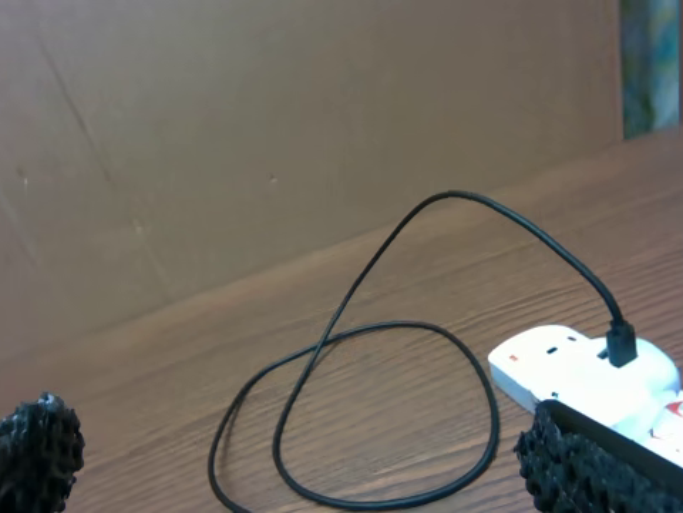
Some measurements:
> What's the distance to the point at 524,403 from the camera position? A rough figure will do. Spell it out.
thirty-one centimetres
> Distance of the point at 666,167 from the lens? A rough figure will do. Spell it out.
fifty-five centimetres
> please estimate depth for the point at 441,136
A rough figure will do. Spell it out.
sixty-two centimetres
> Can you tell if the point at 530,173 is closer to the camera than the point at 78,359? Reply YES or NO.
NO
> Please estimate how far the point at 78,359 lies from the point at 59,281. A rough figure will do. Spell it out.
eleven centimetres
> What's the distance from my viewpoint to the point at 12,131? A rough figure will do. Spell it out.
fifty-two centimetres
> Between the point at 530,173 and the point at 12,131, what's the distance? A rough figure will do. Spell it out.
sixty-seven centimetres
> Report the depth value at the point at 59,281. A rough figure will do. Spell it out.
sixty centimetres
